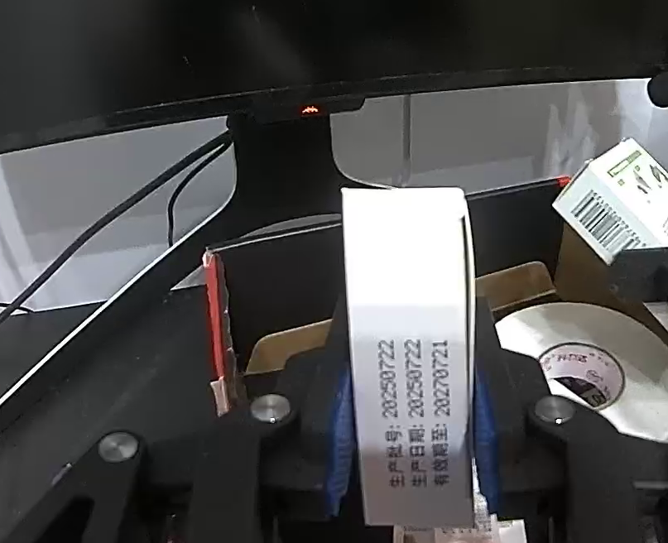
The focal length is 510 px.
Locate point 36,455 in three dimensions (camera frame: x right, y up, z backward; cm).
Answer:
(-19.8, -12.8, -28.0)

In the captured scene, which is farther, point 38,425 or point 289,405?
point 38,425

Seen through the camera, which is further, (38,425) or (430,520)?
(38,425)

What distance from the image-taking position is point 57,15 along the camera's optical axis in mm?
213

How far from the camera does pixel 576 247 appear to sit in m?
0.308

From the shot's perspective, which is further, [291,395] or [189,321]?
[189,321]

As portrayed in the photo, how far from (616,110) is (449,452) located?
680 mm

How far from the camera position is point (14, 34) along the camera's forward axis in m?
0.211

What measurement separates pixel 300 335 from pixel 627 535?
272 mm

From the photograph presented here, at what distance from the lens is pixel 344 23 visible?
0.840 ft

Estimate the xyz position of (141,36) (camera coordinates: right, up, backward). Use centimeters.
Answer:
(-10.5, 11.7, -23.2)

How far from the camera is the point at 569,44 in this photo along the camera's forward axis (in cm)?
29.4

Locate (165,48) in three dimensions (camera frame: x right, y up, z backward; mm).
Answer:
(-93, 112, -240)

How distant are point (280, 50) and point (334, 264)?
0.124m

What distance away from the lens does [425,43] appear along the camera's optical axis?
273mm

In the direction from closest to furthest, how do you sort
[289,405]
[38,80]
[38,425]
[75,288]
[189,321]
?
[289,405] < [38,80] < [38,425] < [189,321] < [75,288]

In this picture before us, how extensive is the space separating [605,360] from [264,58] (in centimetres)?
23.2

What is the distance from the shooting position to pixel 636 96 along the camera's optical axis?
606mm

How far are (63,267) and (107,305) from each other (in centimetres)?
21.2

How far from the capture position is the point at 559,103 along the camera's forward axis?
0.574 m

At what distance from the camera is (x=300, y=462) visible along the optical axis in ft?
0.254

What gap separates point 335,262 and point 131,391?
17.3cm

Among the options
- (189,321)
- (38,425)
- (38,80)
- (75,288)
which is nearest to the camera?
(38,80)
